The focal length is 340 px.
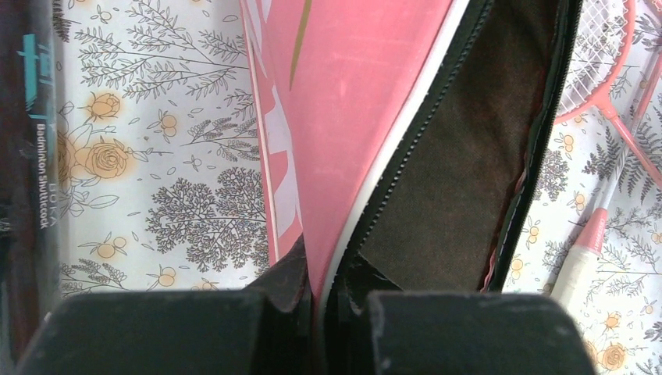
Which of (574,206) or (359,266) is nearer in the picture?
(359,266)

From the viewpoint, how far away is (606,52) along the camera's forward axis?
0.33 metres

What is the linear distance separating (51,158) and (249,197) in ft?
0.42

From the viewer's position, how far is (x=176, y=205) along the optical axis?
25.6 centimetres

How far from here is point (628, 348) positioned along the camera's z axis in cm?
35.0

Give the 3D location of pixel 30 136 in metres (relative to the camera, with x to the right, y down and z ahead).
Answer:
(-0.179, -0.033, 0.197)

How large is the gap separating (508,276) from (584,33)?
250 mm

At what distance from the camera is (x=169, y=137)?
0.831ft

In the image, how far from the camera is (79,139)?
0.790ft

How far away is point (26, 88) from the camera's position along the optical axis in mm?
197

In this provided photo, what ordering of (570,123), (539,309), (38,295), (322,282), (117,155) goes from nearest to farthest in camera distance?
(539,309) → (322,282) → (38,295) → (117,155) → (570,123)

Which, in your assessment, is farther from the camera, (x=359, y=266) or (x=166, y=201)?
(x=166, y=201)

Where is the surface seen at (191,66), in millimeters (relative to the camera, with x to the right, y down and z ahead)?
(-108, -95, 255)

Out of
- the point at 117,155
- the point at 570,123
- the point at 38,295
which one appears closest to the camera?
the point at 38,295

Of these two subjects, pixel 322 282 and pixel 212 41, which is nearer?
pixel 322 282

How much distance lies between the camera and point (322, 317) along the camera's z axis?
0.08 m

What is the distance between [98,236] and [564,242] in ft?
1.35

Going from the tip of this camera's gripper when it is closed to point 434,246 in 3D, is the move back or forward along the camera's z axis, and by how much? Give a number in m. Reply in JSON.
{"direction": "forward", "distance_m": 0.126}

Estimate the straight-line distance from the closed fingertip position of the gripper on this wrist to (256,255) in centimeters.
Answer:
13.7

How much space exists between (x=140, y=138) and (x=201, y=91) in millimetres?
58

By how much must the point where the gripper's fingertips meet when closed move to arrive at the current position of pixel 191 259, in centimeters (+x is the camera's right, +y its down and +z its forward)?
(-10.7, 3.4, 11.0)

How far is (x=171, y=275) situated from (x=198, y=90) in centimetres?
14.4

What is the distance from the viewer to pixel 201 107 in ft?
0.84

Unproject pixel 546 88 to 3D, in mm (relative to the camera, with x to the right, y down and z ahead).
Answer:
(190, -91, 296)

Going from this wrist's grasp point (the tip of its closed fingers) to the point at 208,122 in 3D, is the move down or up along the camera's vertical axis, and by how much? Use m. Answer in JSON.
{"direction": "up", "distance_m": 0.072}

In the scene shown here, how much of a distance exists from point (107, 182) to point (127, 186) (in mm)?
14

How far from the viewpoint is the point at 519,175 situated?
29.6 centimetres
